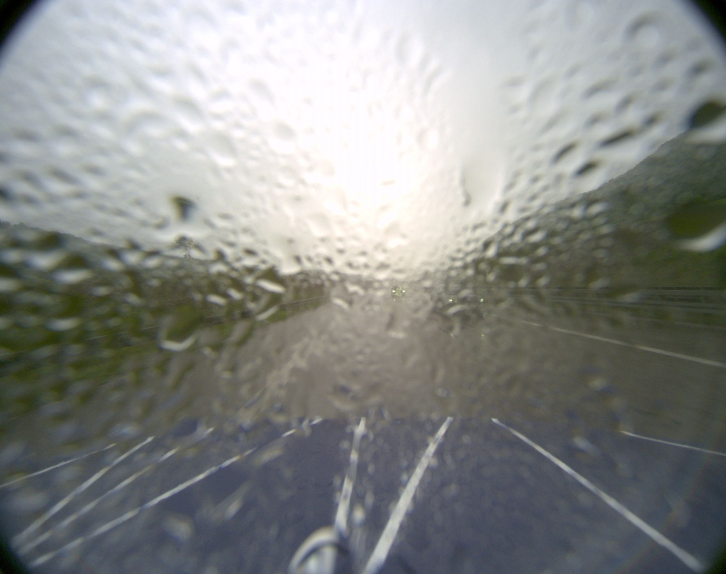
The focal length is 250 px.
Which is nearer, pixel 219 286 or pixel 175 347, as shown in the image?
pixel 175 347

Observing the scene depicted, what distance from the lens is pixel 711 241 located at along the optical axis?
3032 cm

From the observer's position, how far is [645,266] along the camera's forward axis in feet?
110

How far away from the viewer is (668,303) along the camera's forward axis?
10873 millimetres

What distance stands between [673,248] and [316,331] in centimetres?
4838

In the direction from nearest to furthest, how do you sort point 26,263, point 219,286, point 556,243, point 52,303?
1. point 52,303
2. point 219,286
3. point 26,263
4. point 556,243

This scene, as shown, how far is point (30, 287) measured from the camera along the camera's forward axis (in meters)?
8.63

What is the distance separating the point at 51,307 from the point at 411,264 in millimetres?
11868

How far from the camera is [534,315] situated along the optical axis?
667 inches

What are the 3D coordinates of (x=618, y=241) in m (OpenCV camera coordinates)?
(49.74, -9.40, 49.93)

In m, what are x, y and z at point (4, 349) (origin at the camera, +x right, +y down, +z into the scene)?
(-8.77, 1.46, 6.21)

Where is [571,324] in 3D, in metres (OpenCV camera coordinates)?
(11.09, 1.86, 13.64)

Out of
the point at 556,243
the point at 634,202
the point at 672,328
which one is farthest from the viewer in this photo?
the point at 556,243

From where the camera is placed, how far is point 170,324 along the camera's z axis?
11.1 meters

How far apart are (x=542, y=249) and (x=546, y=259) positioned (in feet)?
47.2

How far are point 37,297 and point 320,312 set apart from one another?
1195cm

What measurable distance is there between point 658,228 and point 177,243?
70.6 metres

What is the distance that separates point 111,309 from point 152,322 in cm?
134

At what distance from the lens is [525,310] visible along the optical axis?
729 inches

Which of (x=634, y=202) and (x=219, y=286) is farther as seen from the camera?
(x=634, y=202)

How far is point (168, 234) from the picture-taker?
15.2 m

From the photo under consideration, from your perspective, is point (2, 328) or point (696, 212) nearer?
point (2, 328)

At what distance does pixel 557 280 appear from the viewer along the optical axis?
156ft
